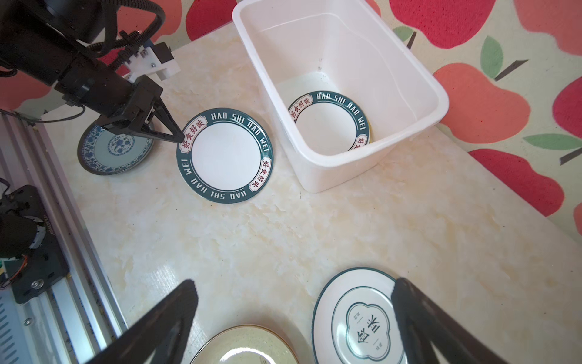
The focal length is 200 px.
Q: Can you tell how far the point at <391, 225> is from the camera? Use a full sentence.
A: In this image, the depth of the point at <391, 225> is roughly 394 mm.
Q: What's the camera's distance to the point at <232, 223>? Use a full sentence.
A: The camera is separated from the point at <232, 223> by 386 mm.
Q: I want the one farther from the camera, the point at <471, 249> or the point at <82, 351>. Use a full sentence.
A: In terms of distance to the camera, between the point at <471, 249> and the point at <82, 351> the larger belongs to the point at <471, 249>.
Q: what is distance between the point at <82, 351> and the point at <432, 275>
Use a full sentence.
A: The actual distance between the point at <82, 351> and the point at <432, 275> is close to 575 mm.
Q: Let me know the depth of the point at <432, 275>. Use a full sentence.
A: The point at <432, 275> sits 363 mm from the camera.
